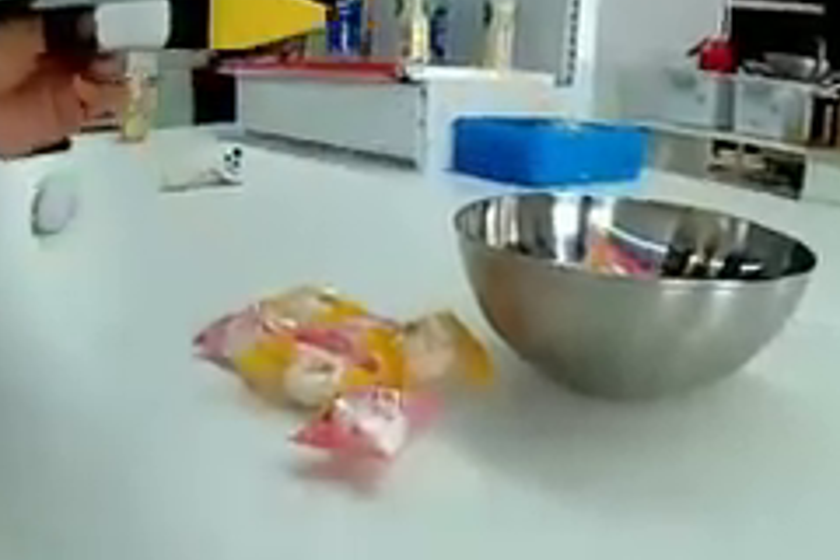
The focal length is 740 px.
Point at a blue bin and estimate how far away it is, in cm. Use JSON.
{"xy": [530, 152], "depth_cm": 105.4}
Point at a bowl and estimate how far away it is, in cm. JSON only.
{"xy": [631, 299], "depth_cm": 31.7}
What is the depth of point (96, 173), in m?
1.062
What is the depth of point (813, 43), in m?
5.837
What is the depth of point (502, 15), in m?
1.283
